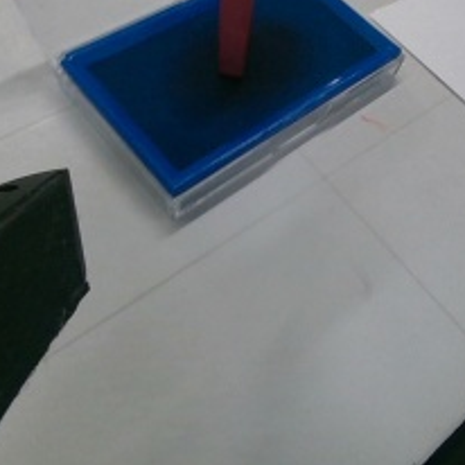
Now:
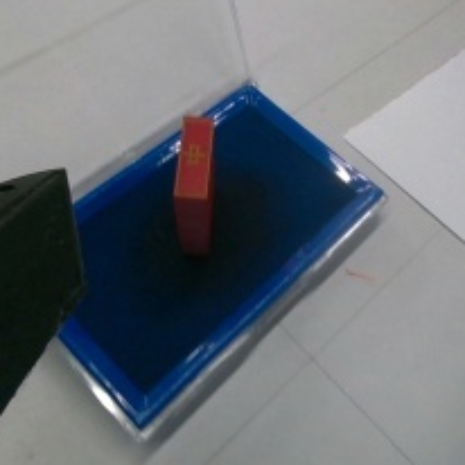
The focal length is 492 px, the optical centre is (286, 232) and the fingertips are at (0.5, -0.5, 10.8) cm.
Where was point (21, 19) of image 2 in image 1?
out of view
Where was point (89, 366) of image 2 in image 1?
[134, 146]
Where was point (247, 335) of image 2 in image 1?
[270, 147]
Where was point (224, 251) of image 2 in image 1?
[255, 77]
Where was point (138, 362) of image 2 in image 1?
[175, 149]
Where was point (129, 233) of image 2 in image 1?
[175, 55]
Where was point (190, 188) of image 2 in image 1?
out of view
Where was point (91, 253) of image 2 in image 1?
[141, 66]
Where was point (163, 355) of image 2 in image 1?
[196, 147]
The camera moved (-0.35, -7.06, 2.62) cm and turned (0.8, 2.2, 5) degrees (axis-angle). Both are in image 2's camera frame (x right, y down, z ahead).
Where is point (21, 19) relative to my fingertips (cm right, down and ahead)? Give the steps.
In image 1: out of view, so can't triangulate
Depth ~ 17.8 cm
Right of the camera = (x - centre x) * depth / focal length = (21 - 286) * 17.8 / 492 = -9.6 cm
Down from the camera = (y - centre y) * depth / focal length = (19 - 232) * 17.8 / 492 = -7.7 cm
From the fingertips = (right, down, depth) - fingertips = (-9.6, -7.7, 17.8) - (0.5, -0.5, 10.8) = (-10.1, -7.2, 7.0) cm
If I closed now, would that point be between the fingertips? no
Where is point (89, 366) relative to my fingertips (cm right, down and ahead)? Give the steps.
In image 1: (134, 146)
Lens distortion: small
Corrected for the turn = (134, 146) rotated by (-0.8, -2.2, -5) degrees = (107, 167)
Shift in y = 167 - 366 = -199 px
Pixels from centre = 167 - 232 = -65 px
Depth = (focal length * move down - pixels from centre * move ahead) / shift = (492 * (-7.06) - (-65) * 2.62) / (-199) = (-3473.52 - (-170.3)) / (-199) = -3303.22 / (-199) = 16.6 cm
Right of the camera = (x - centre x) * depth / focal length = (89 - 286) * 16.6 / 492 = -6.6 cm
Down from the camera = (y - centre y) * depth / focal length = (366 - 232) * 16.6 / 492 = 4.5 cm
From the fingertips = (right, down, depth) - fingertips = (-6.6, 4.5, 16.6) - (0.5, -0.5, 10.8) = (-7.1, 5.0, 5.8) cm
If I closed now, would that point be between the fingertips? no
